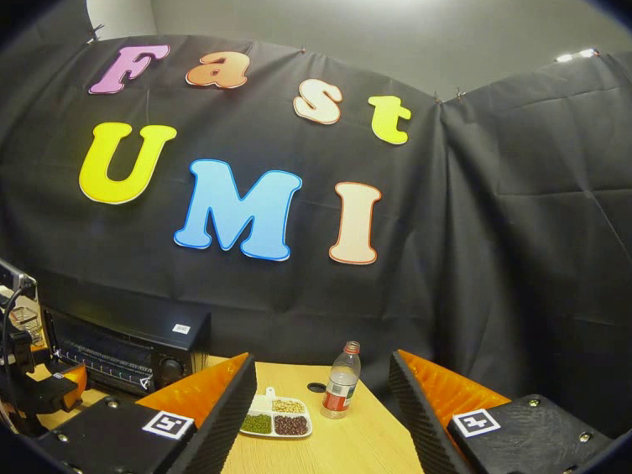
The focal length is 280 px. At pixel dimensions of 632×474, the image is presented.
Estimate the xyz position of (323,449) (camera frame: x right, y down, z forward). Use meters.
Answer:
(0.010, 0.414, 0.327)

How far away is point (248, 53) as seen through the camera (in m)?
0.852

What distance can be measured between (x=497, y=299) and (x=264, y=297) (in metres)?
0.754

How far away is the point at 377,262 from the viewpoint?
0.864 m

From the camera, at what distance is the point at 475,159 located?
937mm

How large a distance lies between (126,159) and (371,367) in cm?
111.6

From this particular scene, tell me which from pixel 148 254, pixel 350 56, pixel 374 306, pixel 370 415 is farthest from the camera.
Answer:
pixel 350 56

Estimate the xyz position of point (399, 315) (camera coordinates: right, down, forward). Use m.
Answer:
(0.284, 0.306, 0.860)

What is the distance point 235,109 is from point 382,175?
22.96 inches

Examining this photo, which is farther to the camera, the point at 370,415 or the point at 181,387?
the point at 370,415

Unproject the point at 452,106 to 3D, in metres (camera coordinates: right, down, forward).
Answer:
(0.697, -0.769, 1.113)

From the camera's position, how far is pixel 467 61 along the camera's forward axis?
108.5 centimetres

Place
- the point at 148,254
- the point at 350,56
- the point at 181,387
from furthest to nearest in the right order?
the point at 350,56
the point at 148,254
the point at 181,387

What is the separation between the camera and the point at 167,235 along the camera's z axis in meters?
0.701

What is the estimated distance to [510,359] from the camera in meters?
0.606

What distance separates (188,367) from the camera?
363 mm

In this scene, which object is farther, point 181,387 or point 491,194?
point 491,194

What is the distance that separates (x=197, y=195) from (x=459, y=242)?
883mm

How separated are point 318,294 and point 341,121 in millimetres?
698

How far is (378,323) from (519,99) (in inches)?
47.49

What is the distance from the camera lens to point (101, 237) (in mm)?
638

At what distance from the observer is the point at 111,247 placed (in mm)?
645

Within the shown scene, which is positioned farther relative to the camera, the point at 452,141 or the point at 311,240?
the point at 452,141
